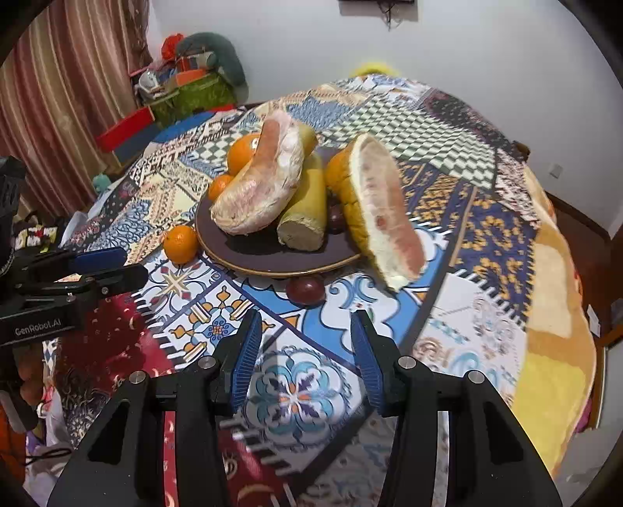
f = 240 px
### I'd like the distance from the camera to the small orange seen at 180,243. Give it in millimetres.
The small orange seen at 180,243 sits about 179 millimetres away.

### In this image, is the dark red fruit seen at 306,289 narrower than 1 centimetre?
no

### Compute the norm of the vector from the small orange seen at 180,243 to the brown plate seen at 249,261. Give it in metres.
It comes to 0.063 metres.

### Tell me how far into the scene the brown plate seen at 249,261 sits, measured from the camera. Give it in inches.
I'd estimate 6.9 inches.

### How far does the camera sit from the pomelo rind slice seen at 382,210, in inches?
5.7 inches, roughly.

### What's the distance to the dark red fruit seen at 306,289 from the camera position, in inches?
Roughly 6.0 inches.

